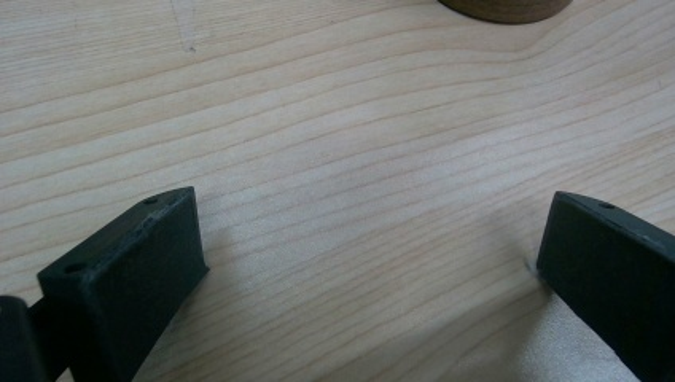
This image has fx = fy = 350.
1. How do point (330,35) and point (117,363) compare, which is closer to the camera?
point (117,363)
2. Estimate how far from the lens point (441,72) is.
12.6 cm
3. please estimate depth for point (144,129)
11.3 cm
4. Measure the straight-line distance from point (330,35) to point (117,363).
12.1 cm
